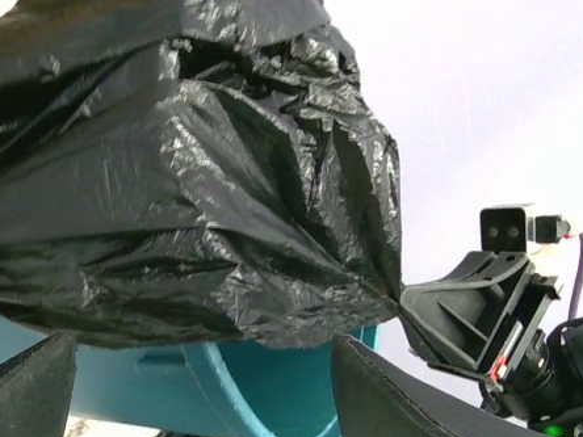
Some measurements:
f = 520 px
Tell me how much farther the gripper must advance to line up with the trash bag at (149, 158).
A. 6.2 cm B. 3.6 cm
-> B
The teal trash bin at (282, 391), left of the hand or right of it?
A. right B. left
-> A
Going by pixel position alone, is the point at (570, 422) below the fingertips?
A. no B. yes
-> B
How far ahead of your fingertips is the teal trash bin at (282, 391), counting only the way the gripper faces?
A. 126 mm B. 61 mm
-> B
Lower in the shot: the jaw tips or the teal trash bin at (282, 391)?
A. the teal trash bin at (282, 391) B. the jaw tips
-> A
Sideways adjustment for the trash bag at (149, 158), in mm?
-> left by 14 mm
